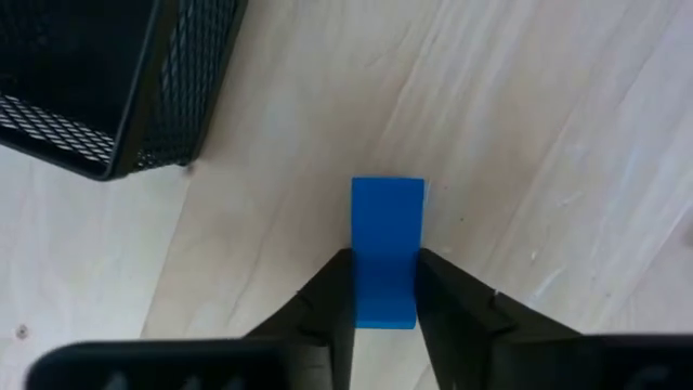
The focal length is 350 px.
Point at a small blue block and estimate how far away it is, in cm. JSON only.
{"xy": [386, 196], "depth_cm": 9.6}
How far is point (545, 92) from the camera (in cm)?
9.3
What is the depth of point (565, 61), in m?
0.091
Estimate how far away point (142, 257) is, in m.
0.105
